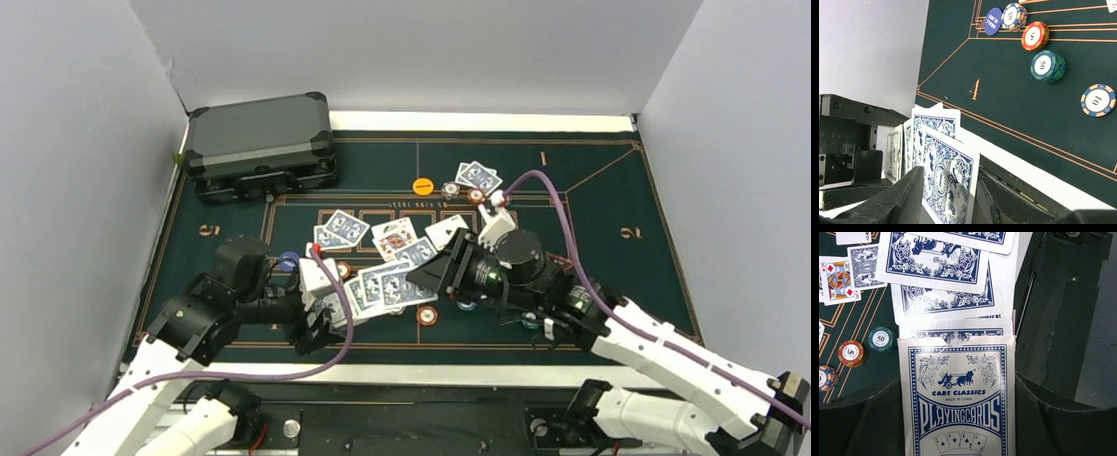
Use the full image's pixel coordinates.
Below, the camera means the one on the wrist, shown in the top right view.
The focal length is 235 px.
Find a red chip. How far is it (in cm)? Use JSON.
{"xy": [1035, 35], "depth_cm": 34.5}
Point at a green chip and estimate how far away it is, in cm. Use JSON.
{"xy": [1048, 64], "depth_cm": 32.3}
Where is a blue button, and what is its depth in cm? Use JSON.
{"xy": [993, 20], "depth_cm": 43.7}
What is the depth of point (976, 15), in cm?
47.9
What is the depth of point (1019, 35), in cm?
39.3
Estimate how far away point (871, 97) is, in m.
0.690
